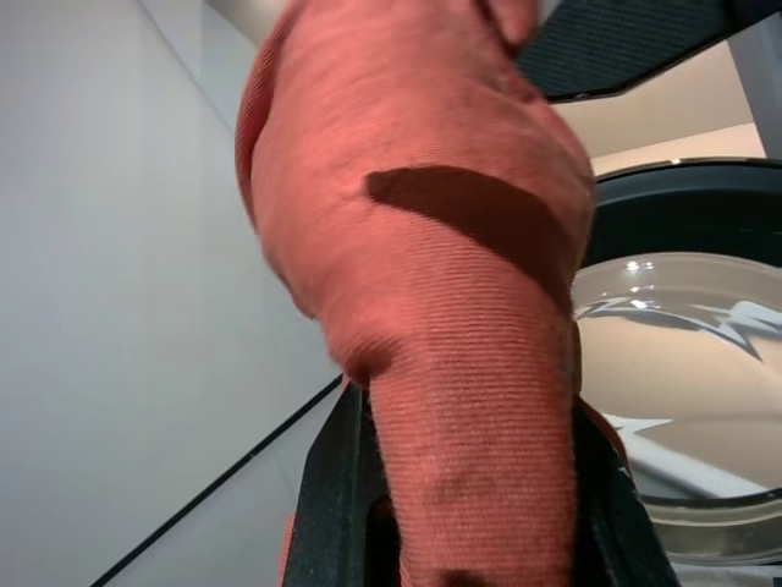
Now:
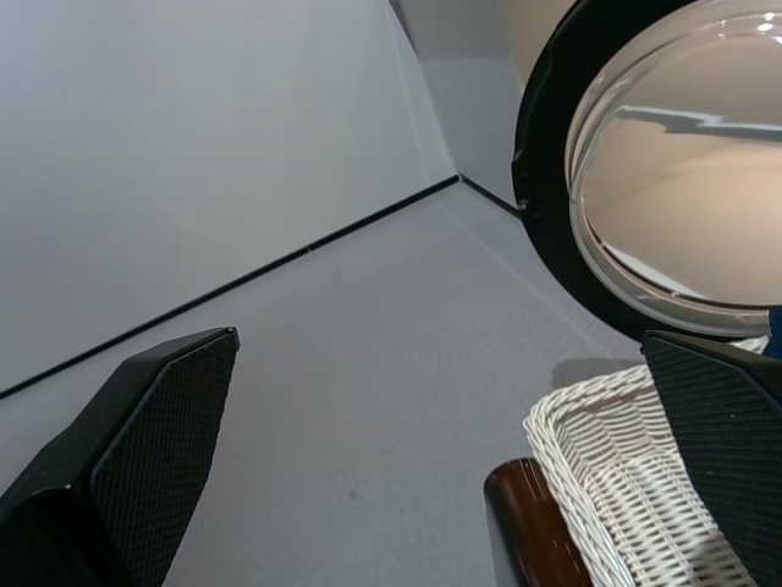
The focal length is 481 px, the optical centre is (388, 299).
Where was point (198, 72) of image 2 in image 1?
[98, 318]
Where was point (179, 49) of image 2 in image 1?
[74, 302]
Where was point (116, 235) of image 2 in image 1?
[20, 513]
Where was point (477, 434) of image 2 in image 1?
out of view
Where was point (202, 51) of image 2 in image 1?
[99, 298]
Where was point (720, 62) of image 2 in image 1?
[616, 328]
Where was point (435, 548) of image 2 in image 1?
out of view
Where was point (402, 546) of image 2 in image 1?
out of view
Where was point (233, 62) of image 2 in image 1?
[134, 300]
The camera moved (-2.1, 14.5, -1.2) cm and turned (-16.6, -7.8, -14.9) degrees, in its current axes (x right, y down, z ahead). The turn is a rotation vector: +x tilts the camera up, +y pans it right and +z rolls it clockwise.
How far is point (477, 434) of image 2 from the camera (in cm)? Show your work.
In image 1: out of view, so can't triangulate
Depth ~ 82.4 cm
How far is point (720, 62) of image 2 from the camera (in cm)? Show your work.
In image 1: (616, 328)
Lens distortion: small
Without the rotation = (616, 328) rotated by (16.6, 7.8, 14.9) degrees = (706, 258)
Parallax in y = 258 - 62 = 196 px
Pixels from centre = 258 - 299 = -41 px
Depth = (focal length * move down - pixels from centre * move ahead) / parallax = (481 * 14.5 - (-41) * (-1.2)) / 196 = (6974.5 - 49.2) / 196 = 6925.3 / 196 = 35.3 cm
